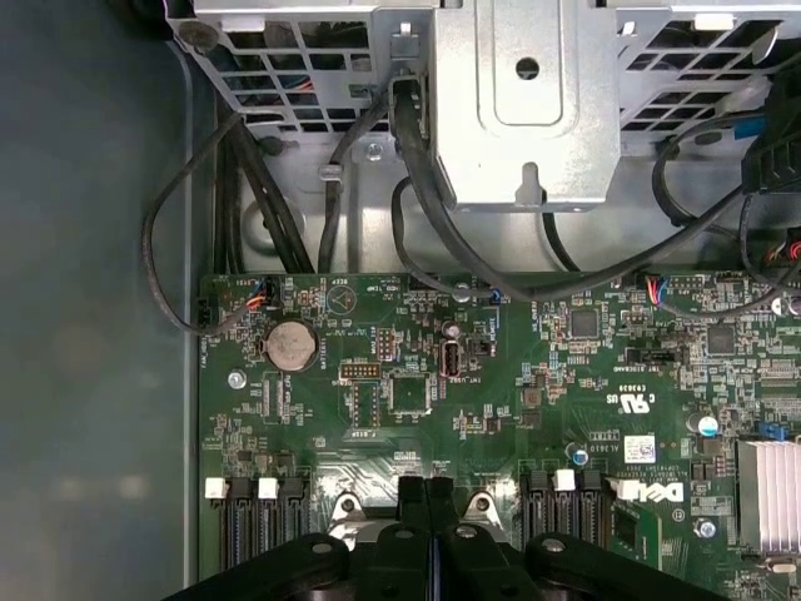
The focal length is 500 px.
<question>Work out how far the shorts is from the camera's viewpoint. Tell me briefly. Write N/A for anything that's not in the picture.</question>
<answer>N/A</answer>
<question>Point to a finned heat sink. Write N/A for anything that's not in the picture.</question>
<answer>[766, 495]</answer>
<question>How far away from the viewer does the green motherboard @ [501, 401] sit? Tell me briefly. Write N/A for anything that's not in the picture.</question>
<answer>Along the camera's viewing axis, the green motherboard @ [501, 401] is 208 mm out.</answer>
